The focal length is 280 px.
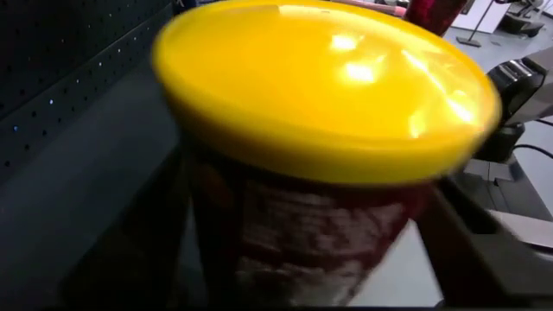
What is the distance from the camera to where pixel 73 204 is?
10.46 inches

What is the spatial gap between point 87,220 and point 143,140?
0.381 ft

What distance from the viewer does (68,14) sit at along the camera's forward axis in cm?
30.7

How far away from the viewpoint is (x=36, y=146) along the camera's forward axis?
0.295 m

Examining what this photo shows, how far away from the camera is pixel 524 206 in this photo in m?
0.428

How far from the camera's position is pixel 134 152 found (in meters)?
0.323

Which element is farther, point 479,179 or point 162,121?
point 479,179

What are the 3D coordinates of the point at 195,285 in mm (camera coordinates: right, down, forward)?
(-62, 97, 224)

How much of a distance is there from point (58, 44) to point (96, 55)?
59 millimetres

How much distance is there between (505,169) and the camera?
47.9 centimetres

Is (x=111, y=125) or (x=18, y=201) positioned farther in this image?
(x=111, y=125)

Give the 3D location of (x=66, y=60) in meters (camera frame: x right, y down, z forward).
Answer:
(-0.231, -0.113, 0.314)

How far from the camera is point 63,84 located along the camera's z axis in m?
0.316

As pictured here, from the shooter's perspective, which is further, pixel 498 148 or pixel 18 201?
pixel 498 148

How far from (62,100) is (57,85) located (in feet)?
0.059

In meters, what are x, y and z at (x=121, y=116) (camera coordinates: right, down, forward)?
(-0.200, -0.060, 0.370)

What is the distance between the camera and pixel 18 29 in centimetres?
25.7

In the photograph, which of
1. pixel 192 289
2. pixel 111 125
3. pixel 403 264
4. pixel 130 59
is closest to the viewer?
pixel 192 289

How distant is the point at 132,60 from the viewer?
438 mm

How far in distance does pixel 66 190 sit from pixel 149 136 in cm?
10.4

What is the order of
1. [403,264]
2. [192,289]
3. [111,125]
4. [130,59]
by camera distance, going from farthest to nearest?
1. [130,59]
2. [111,125]
3. [403,264]
4. [192,289]

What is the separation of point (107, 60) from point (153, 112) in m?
0.093

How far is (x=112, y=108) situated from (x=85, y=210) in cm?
16.9
